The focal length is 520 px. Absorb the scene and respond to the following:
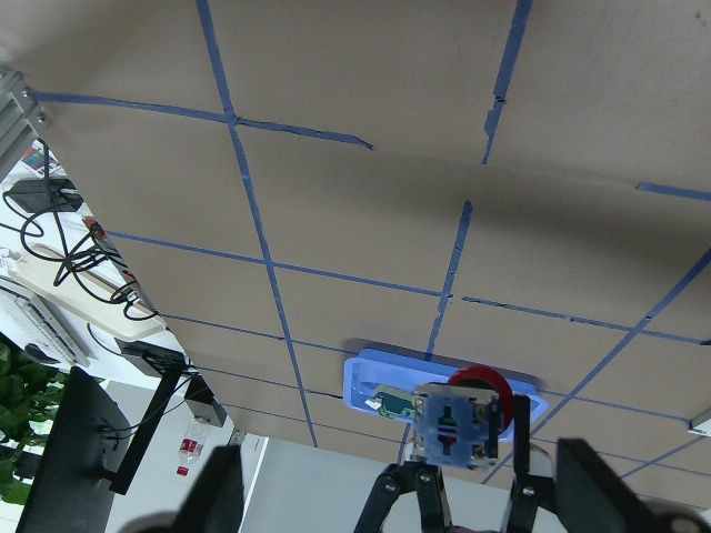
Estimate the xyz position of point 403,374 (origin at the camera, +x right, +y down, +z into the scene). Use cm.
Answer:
(8.0, 18.9, 90.5)

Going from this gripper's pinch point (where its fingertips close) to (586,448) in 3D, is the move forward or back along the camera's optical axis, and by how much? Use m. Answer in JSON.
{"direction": "back", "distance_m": 0.023}

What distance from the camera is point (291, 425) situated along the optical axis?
1.35 m

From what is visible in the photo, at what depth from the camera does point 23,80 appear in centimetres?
49.9

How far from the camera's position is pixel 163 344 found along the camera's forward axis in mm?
1252

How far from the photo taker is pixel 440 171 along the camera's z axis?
1.609 ft

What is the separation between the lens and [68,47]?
1.511ft

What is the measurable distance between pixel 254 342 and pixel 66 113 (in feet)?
1.69

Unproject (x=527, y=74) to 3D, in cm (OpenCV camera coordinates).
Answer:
(12.8, -14.5, 39.0)

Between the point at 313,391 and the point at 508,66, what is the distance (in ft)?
2.75

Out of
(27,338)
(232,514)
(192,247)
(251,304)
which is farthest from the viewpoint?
(27,338)

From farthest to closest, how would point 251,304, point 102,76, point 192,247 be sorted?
point 251,304 → point 192,247 → point 102,76

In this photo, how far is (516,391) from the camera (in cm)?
80.6

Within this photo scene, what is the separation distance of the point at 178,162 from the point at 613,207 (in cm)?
44.4

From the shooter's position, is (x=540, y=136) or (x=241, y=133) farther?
(x=241, y=133)

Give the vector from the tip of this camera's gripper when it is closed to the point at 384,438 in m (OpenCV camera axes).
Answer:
(0.054, 0.358, 1.092)

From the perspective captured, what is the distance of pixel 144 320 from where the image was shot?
1091mm

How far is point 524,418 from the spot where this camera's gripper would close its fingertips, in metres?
0.13

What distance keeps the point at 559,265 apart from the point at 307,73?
338 mm

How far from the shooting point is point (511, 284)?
0.62m

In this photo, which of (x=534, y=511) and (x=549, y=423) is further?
(x=549, y=423)

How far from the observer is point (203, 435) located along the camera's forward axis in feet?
5.06

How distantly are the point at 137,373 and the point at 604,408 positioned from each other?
120.7 cm

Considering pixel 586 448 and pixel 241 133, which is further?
pixel 241 133

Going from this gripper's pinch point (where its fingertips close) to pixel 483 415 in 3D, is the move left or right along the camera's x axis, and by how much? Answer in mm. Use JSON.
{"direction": "right", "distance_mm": 44}

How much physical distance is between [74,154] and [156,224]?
0.421 ft

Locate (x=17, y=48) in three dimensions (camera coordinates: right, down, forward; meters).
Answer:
(-0.315, -0.202, 0.474)
